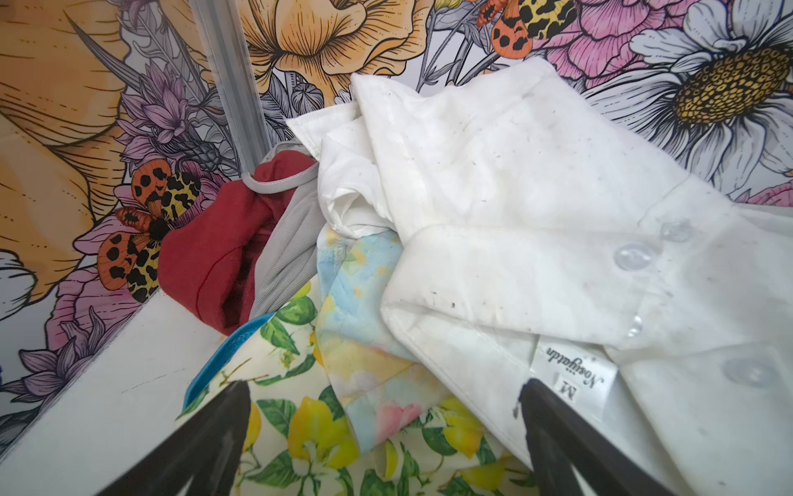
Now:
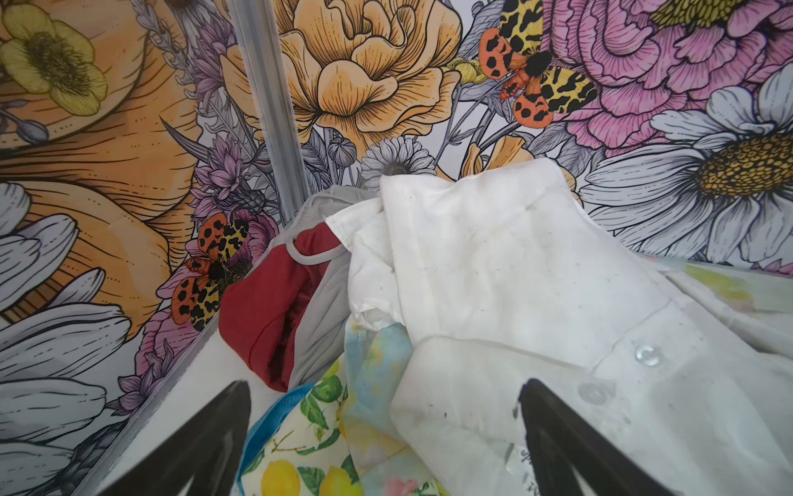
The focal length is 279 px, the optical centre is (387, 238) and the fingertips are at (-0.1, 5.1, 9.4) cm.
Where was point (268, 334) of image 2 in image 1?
[219, 271]
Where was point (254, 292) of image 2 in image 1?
[202, 231]
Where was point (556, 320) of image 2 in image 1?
[573, 195]
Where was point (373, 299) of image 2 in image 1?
[350, 183]
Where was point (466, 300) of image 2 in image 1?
[463, 193]
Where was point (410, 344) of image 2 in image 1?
[400, 244]
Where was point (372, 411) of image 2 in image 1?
[356, 318]
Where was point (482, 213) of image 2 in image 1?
[473, 105]
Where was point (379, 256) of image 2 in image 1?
[356, 153]
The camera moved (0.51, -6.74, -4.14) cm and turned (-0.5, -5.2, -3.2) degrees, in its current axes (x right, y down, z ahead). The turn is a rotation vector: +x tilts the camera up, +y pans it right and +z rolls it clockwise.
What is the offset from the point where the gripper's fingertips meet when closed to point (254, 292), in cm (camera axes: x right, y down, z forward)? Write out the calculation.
Same point in image 1: (202, 231)
Lens distortion: small
Without the rotation = (202, 231) rotated by (0.5, 5.2, 3.2) degrees = (237, 220)
Parallax in y = 220 - 292 = -72 px
Pixels from centre = 220 - 238 = -18 px
Depth = (focal length × move down - pixels from centre × move ahead) / parallax = (279 × (-6.74) - (-18) × (-4.14)) / (-72) = (-1880.46 - 74.52) / (-72) = -1954.98 / (-72) = 27.2 cm
Right of the camera ≈ -12.9 cm
Down from the camera ≈ 4.9 cm
Offset = (right, down, depth) - fingertips = (-12.9, 4.9, 27.2) - (-0.1, 5.1, 9.4) = (-12.8, -0.2, 17.8) cm
Would closing now pinch that exact spot? no
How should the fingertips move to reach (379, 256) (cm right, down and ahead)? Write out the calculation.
Same point in image 1: (356, 153)
Lens distortion: small
Without the rotation = (356, 153) rotated by (0.5, 5.2, 3.2) degrees = (386, 150)
Parallax in y = 150 - 256 = -106 px
Pixels from centre = 150 - 238 = -88 px
Depth = (focal length × move down - pixels from centre × move ahead) / parallax = (279 × (-6.74) - (-88) × (-4.14)) / (-106) = (-1880.46 - 364.32) / (-106) = -2244.78 / (-106) = 21.2 cm
Right of the camera = (x - centre x) × depth / focal length = (379 - 387) × 21.2 / 279 = -0.6 cm
Down from the camera = (y - centre y) × depth / focal length = (256 - 238) × 21.2 / 279 = 1.4 cm
Offset = (right, down, depth) - fingertips = (-0.6, 1.4, 21.2) - (-0.1, 5.1, 9.4) = (-0.5, -3.7, 11.8) cm
Would closing now pinch that exact spot? no
